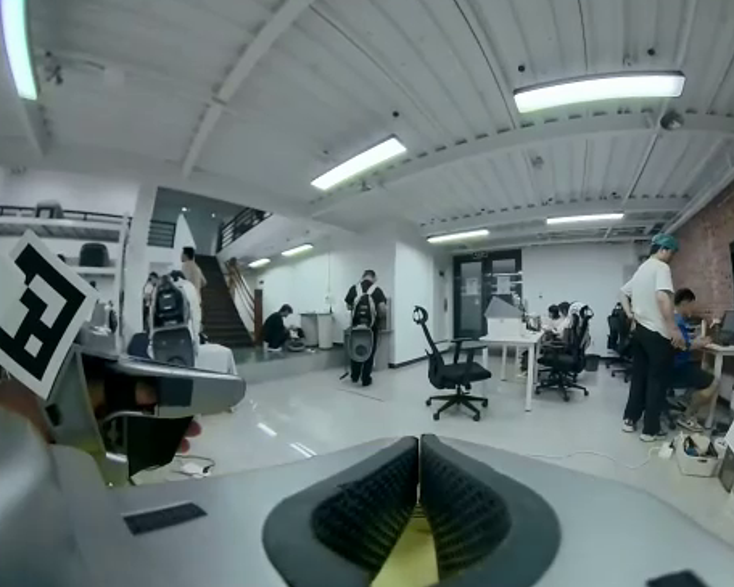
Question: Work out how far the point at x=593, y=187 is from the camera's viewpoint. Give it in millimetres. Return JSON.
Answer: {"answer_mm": 2677}

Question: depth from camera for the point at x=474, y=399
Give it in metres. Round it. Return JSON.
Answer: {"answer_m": 2.30}

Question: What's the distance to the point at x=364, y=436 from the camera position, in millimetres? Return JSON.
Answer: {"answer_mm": 1945}

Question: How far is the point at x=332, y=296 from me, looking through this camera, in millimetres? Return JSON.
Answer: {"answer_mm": 5644}

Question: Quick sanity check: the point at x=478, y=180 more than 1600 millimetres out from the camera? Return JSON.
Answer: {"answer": true}

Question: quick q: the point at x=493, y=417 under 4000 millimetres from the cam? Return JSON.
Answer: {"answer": true}

